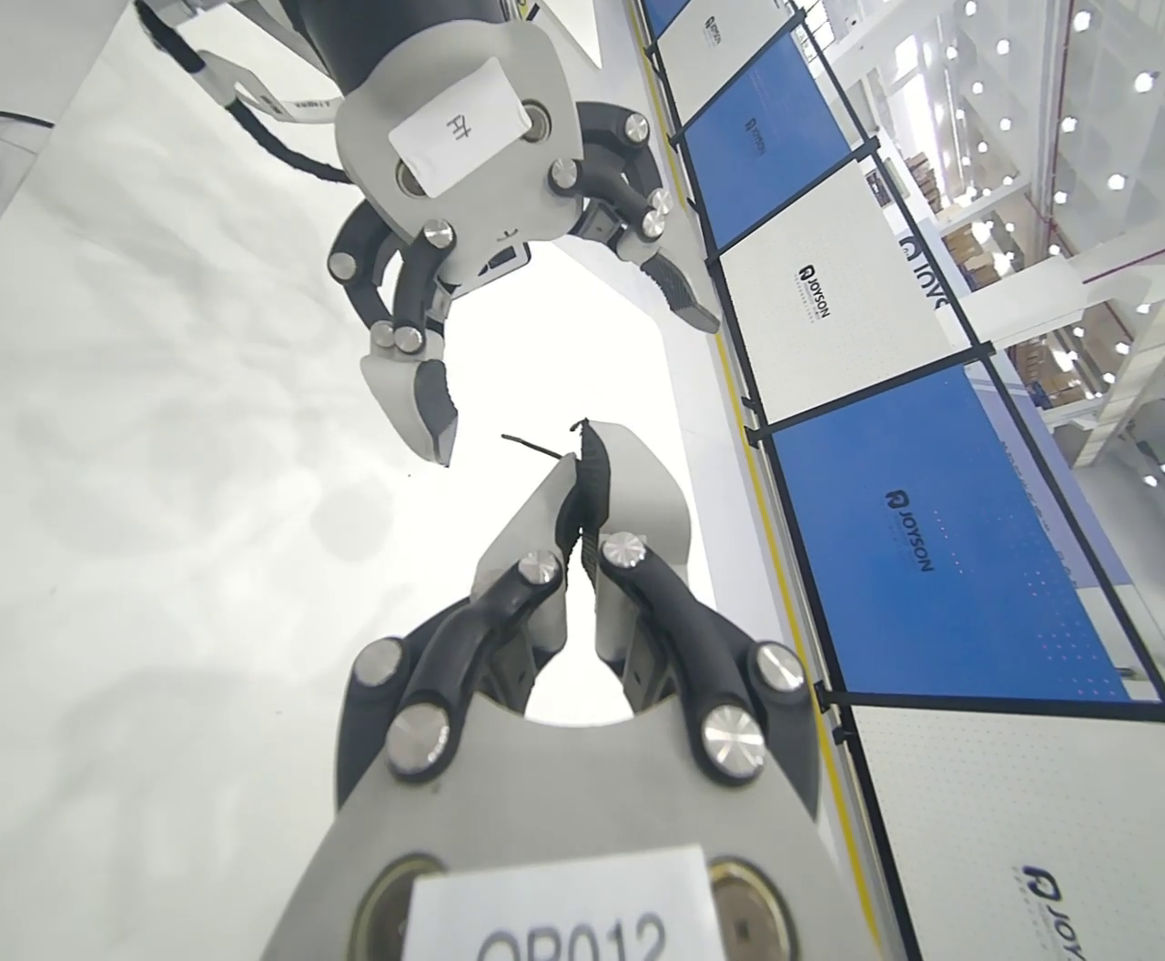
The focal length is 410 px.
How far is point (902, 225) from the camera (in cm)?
213.2
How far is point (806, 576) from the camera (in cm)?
222.1
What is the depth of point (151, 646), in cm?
17.3
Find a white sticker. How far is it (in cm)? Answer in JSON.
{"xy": [467, 125], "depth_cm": 11.9}
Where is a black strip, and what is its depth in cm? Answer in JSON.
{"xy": [972, 355], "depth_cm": 186.8}
